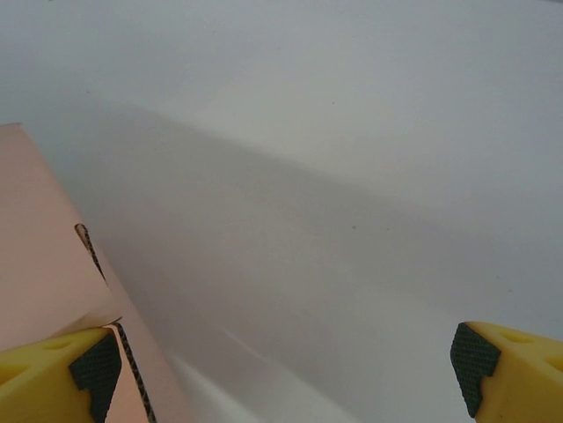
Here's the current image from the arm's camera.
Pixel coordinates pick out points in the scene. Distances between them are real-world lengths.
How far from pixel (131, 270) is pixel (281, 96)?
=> 7.1 in
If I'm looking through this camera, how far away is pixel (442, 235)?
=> 8.4 in
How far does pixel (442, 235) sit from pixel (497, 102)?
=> 4.3 in
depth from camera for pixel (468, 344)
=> 3.5 in
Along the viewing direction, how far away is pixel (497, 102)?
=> 9.5 in
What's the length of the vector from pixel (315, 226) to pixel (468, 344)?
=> 5.8 in
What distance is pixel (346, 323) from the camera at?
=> 8.1 in
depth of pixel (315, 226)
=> 9.2 in
